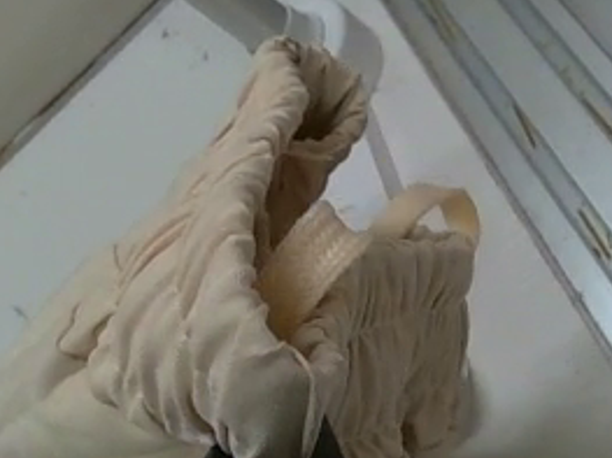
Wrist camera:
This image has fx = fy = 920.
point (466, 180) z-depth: 37 cm
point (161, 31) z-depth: 55 cm
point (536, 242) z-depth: 34 cm
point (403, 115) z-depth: 41 cm
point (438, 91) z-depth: 40 cm
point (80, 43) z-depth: 60 cm
